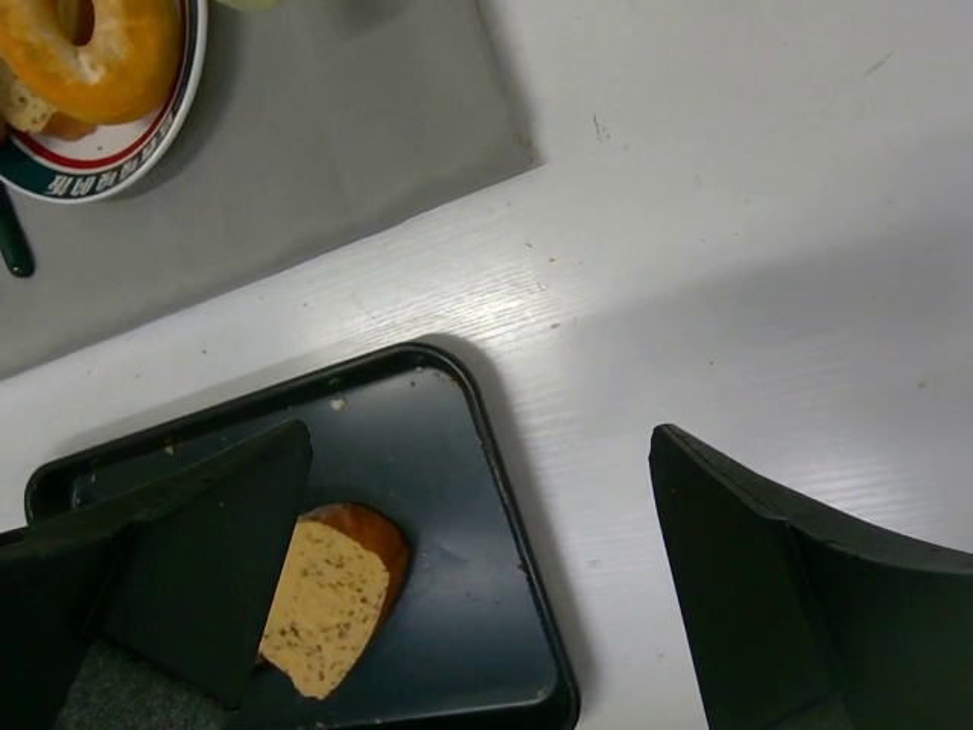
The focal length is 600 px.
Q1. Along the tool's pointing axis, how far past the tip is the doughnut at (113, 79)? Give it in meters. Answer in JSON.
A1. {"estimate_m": 0.224}

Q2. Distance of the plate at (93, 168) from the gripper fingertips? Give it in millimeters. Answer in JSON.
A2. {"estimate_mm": 338}

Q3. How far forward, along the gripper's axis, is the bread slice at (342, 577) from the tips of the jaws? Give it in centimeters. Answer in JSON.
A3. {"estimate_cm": 4.2}

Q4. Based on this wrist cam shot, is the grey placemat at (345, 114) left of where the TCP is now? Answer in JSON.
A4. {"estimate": true}

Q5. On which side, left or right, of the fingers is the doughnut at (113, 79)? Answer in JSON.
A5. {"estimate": "left"}

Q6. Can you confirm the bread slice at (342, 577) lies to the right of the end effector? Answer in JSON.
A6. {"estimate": false}

